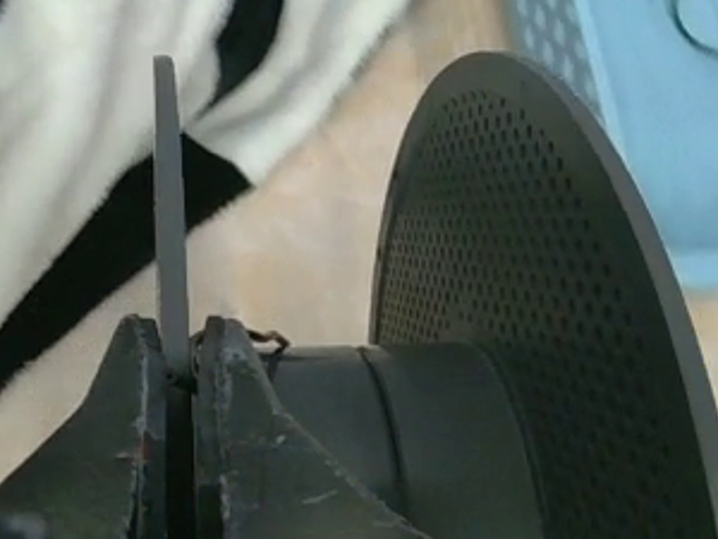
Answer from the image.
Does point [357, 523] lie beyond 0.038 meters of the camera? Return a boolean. true
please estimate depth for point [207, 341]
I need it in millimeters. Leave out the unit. 134
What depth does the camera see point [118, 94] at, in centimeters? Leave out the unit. 32
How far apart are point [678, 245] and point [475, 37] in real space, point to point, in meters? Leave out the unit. 0.12
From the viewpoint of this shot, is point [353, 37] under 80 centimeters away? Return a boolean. true
